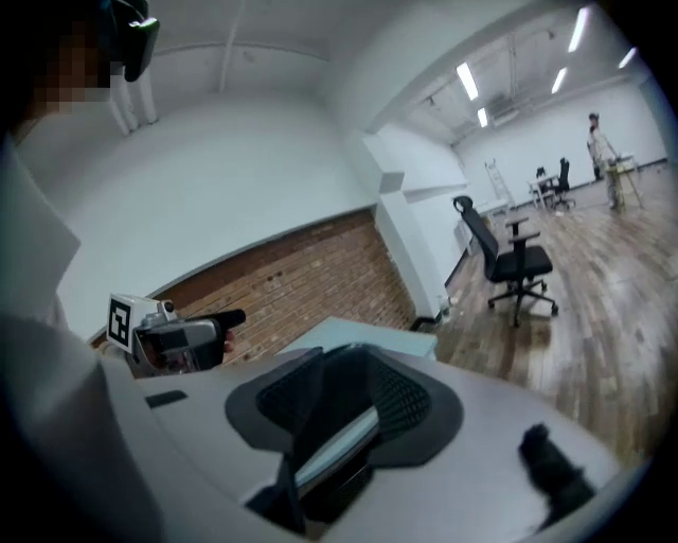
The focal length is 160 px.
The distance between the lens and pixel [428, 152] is 2.94 m.
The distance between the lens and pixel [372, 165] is 1.38 m.
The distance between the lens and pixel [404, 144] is 2.34 m.
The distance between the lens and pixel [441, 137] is 3.86 m.
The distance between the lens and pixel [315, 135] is 1.31 m.
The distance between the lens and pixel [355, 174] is 1.47 m.
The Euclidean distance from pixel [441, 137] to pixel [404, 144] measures 3.38 m.
